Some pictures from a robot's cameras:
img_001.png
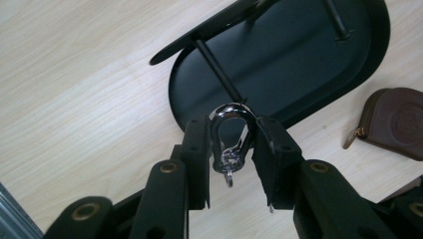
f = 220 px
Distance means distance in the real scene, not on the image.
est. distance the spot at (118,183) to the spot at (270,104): 232 mm.
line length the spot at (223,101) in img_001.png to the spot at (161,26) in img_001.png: 122 mm.
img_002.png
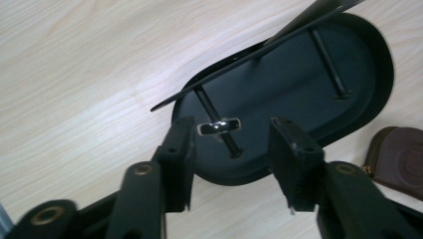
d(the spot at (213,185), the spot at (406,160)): 253 mm.
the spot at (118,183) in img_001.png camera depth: 289 mm.
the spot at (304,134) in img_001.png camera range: 304 mm.
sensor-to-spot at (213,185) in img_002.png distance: 292 mm.
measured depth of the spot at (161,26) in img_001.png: 271 mm.
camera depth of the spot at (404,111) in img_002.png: 305 mm.
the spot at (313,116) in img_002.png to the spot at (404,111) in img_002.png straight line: 137 mm.
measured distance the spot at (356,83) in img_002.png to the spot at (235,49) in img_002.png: 175 mm.
